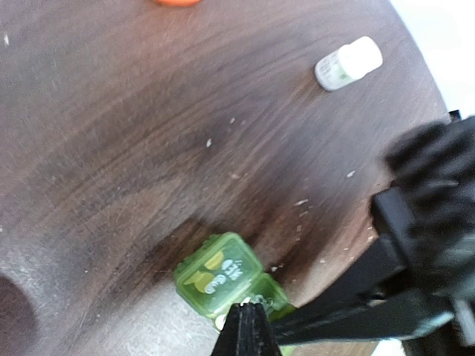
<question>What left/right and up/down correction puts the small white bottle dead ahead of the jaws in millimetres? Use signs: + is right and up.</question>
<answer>(75, 101)</answer>
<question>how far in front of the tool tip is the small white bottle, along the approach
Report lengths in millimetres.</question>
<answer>126</answer>
